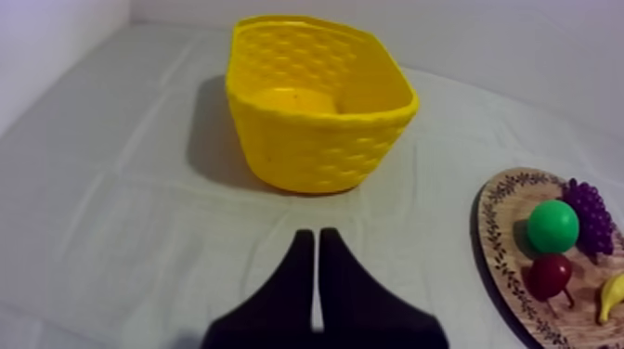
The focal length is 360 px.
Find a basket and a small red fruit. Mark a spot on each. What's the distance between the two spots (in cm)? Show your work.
Basket: at (321, 139), depth ≈ 31.0 cm
Small red fruit: at (551, 276), depth ≈ 30.3 cm
Offset across the image ≈ 27.7 cm
Depth offset = 31.0 - 30.3 = 0.7 cm
Straight-line distance = √(offset across the image² + depth offset²) = √(27.7² + 0.7²) = 27.7 cm
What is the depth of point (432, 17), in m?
0.620
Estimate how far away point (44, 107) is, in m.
0.419
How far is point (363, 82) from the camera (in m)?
0.465
